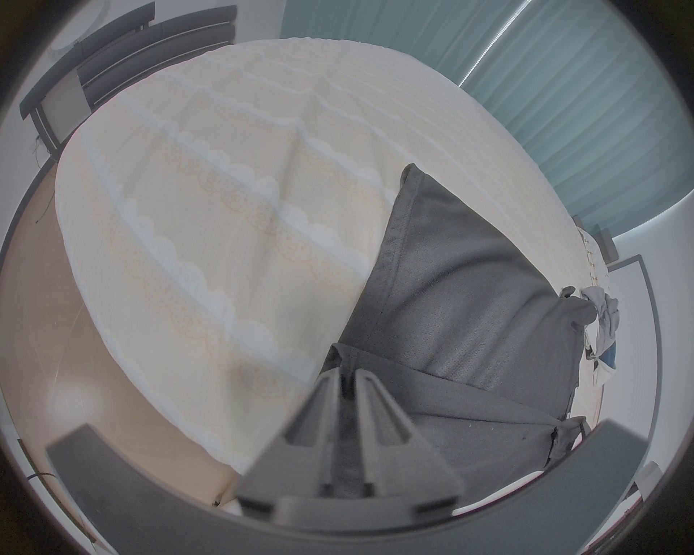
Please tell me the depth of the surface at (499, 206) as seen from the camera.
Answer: 0.238m, roughly.
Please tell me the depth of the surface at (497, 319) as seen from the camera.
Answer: 0.153m, roughly.
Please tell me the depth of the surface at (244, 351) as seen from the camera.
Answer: 0.095m, roughly.
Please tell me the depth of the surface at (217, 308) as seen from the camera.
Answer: 0.096m, roughly.
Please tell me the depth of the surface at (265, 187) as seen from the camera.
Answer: 0.125m, roughly.
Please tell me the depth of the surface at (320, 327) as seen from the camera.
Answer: 0.113m, roughly.
